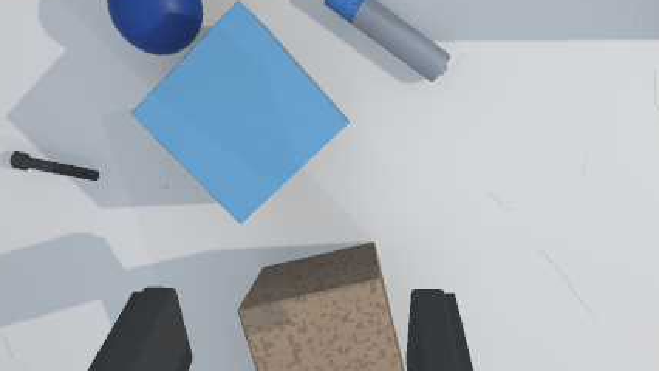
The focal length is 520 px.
Input: Gripper needs to go left or right to reach the bolt?
1. left 2. right
Output: 1
Input: Gripper needs to go left or right to reach the cube at (240,113)?
1. right 2. left
Output: 2
Input: Gripper needs to go left or right to reach the ball?
1. right 2. left
Output: 2
